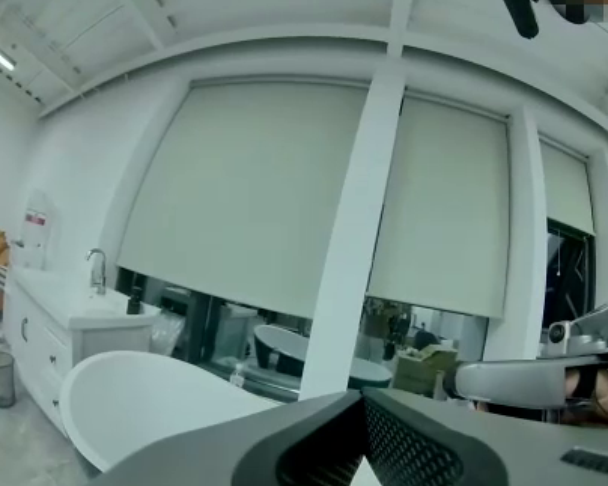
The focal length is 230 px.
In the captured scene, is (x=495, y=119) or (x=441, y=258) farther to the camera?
(x=495, y=119)

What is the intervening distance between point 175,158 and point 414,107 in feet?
5.515

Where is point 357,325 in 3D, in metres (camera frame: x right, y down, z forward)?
(0.218, 0.354, 0.907)

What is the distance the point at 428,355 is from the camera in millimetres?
1100

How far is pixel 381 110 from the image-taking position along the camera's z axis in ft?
3.871

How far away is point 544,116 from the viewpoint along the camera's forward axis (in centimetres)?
91.7

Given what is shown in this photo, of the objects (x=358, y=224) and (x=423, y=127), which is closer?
(x=358, y=224)

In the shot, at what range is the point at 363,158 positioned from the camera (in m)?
1.110

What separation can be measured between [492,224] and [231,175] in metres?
1.580

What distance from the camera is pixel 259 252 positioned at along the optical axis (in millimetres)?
1247

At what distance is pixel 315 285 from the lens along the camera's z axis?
3.698ft

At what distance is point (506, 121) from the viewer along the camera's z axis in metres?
1.111

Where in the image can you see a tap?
(100, 283)

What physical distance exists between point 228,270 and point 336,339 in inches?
27.72

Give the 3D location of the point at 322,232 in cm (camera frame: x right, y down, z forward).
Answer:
(9.5, -5.6, 118.9)

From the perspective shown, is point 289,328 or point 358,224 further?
point 289,328

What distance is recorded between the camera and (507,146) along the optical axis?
109.1 centimetres

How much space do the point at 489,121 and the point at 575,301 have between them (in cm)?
147.7
